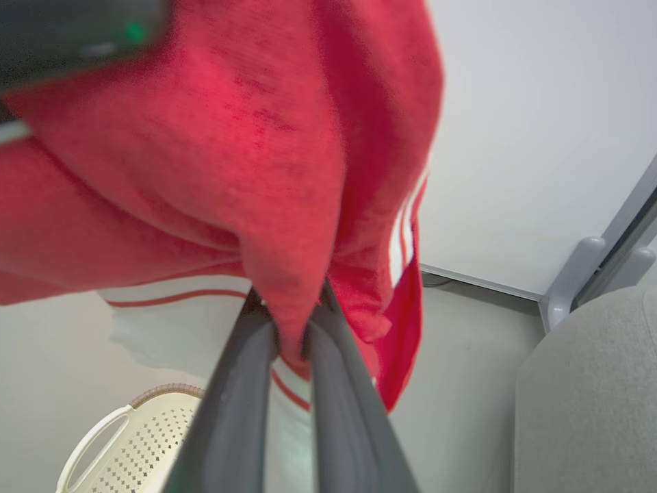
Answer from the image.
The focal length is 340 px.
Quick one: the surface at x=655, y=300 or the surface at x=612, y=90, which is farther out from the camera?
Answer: My answer is the surface at x=612, y=90.
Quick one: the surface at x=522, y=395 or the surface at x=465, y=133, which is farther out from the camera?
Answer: My answer is the surface at x=465, y=133.
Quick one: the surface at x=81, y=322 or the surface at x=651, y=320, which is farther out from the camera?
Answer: My answer is the surface at x=81, y=322.
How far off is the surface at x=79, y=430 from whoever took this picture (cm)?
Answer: Looks like 50.6 cm.
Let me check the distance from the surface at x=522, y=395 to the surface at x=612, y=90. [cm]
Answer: Looks like 46.0 cm.
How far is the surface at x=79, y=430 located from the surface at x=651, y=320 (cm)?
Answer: I get 80.0 cm.
